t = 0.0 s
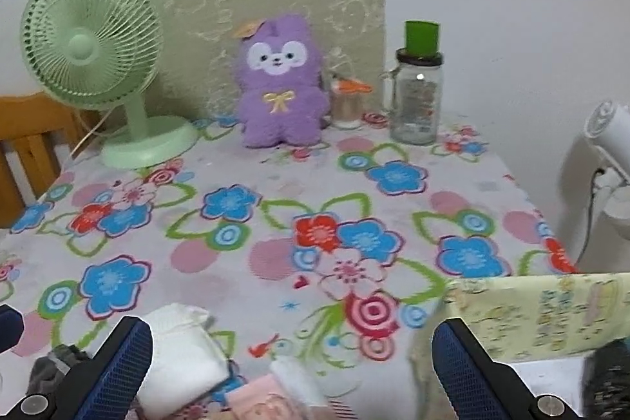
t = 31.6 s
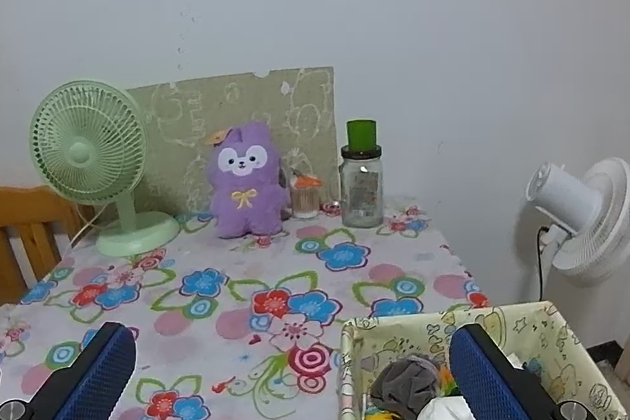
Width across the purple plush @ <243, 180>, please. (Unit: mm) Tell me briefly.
Somewhere near 127 mm.
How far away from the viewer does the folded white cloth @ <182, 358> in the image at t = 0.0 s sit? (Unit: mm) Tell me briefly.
Depth: 271 mm.
